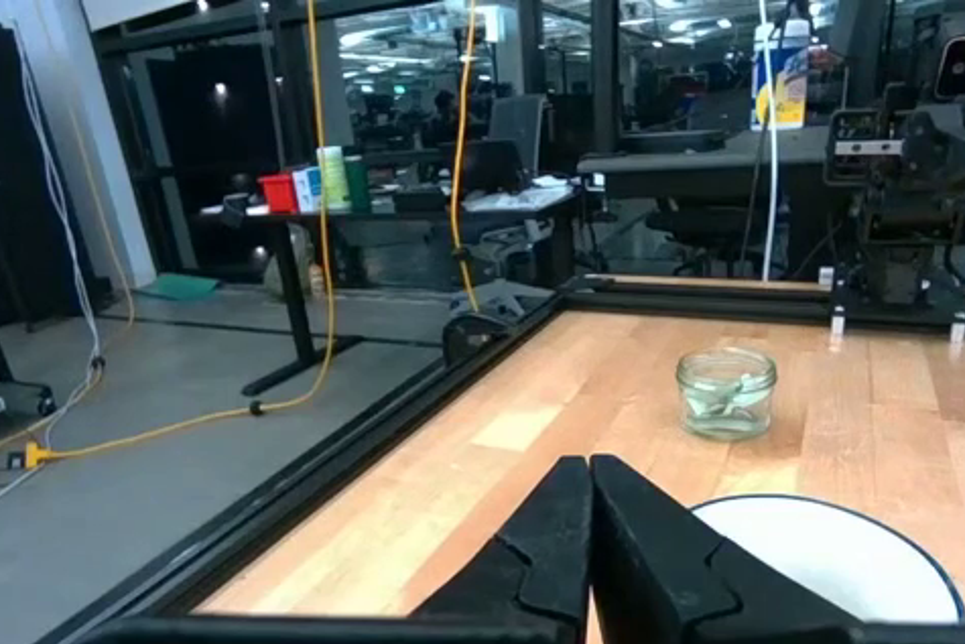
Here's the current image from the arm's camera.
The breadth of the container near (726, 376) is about six centimetres.
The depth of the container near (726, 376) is forty-nine centimetres.
